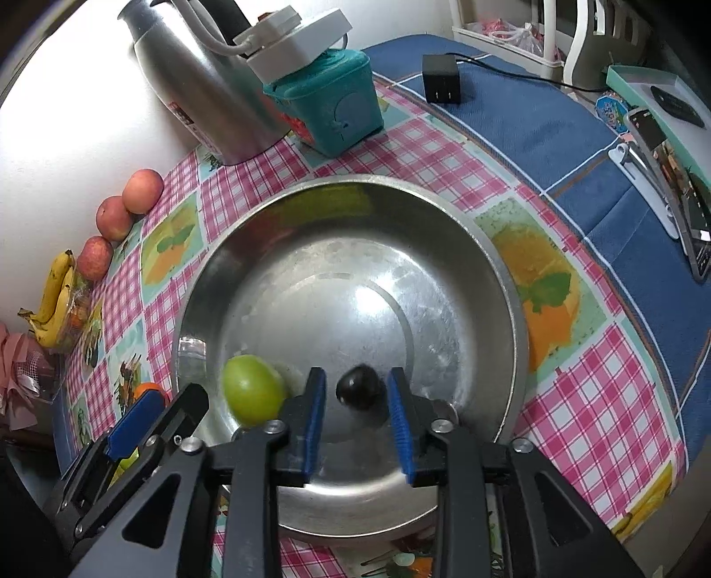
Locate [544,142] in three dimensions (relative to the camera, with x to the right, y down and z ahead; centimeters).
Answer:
(17.9, -15.4, 17.5)

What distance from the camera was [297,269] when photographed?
202 mm

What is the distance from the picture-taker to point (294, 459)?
66 mm

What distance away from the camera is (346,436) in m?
0.158

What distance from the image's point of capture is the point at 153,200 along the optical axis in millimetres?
315

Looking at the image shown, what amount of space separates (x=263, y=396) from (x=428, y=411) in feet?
0.284

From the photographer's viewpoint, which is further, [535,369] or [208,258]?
[208,258]

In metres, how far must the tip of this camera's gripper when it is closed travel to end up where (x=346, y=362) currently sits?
0.043

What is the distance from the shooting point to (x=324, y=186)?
17.7 cm

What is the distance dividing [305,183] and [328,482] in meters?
0.206

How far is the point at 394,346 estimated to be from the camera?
6.54 inches

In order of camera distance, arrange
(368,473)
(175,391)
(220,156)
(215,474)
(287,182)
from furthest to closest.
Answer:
(220,156), (287,182), (175,391), (368,473), (215,474)

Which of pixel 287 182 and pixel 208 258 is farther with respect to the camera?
pixel 287 182

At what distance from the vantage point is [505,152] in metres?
0.183

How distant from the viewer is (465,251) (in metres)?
0.145

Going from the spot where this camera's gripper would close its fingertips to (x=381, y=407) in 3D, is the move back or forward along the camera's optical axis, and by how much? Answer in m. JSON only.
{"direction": "forward", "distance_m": 0.028}

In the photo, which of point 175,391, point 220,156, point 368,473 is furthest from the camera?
point 220,156

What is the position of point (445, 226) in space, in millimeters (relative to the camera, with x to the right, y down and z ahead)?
(54, -47, 150)

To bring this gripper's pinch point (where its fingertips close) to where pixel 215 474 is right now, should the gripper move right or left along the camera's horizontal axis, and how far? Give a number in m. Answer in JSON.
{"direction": "left", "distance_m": 0.042}

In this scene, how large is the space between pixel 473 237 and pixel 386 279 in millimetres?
64

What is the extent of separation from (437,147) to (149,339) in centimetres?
34.8

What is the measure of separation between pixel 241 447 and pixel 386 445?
109 millimetres

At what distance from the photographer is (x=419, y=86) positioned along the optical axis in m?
0.238

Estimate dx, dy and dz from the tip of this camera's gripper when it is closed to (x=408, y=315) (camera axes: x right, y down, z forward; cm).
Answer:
(3.3, -3.0, 3.9)

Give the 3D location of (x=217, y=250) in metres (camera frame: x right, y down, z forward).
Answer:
(-0.107, -0.043, 0.191)

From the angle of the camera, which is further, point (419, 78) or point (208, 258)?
point (419, 78)

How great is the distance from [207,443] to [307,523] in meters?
0.090
